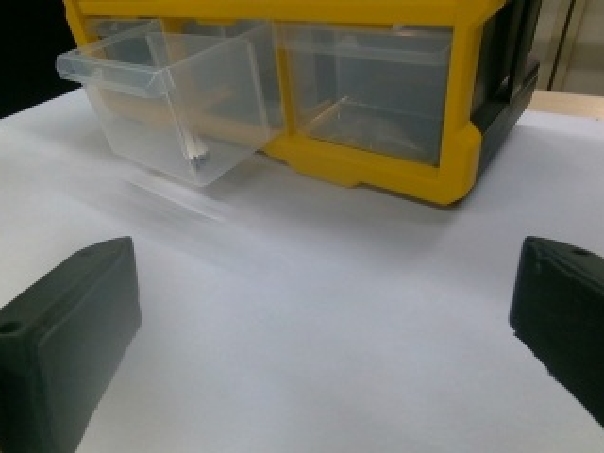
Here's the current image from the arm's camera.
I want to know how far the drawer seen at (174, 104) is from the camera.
232 mm, roughly.
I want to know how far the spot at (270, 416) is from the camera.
169 mm, roughly.
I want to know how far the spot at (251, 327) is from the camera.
206 mm, roughly.
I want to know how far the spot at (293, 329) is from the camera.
202 mm, roughly.
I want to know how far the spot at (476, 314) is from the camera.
198 mm, roughly.
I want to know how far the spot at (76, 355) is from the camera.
67 mm, roughly.
